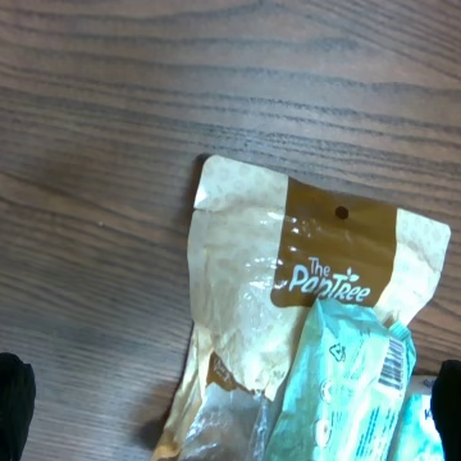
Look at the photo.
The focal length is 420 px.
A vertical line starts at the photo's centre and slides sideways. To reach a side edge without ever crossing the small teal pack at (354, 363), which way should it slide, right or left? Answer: Left
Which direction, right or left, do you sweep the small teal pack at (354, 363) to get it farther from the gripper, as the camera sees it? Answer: Right
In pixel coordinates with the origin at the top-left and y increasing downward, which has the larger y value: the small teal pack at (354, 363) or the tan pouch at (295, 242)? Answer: The small teal pack
